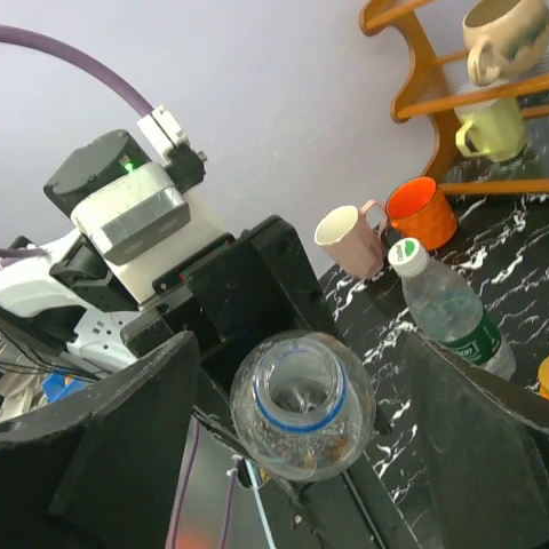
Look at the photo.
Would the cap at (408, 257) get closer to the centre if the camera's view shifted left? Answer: no
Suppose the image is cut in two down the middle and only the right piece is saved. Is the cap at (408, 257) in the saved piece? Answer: yes
